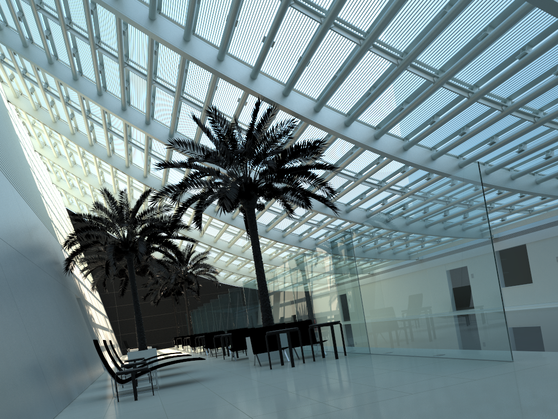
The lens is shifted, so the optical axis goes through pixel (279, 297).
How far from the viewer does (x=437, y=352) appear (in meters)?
7.64

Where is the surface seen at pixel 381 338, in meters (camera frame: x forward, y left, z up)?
(9.34, -2.01, -0.80)

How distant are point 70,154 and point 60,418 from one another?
23.8 metres

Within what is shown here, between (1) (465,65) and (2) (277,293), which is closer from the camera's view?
(1) (465,65)

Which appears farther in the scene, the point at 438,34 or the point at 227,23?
the point at 227,23

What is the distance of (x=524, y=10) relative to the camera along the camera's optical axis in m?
8.35

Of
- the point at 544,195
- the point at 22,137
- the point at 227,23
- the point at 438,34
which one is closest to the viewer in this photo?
the point at 438,34

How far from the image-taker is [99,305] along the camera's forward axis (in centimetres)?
3391

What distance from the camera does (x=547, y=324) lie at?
1079 cm

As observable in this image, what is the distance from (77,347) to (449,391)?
11.3 metres

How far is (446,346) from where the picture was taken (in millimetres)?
7402

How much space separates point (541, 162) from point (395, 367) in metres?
10.00

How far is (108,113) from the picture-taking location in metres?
19.6

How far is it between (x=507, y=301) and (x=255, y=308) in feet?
39.8

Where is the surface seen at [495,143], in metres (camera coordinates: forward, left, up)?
(12.89, -5.86, 4.18)

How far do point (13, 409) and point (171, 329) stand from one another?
120 feet

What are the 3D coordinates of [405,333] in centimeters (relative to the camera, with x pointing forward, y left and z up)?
(848, -225, -63)

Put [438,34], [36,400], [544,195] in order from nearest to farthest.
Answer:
[36,400], [438,34], [544,195]

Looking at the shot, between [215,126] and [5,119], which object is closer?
[215,126]

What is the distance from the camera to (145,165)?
22003mm

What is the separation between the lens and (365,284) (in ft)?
31.7

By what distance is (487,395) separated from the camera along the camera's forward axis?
4.44 meters

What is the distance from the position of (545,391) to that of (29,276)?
9.76 m
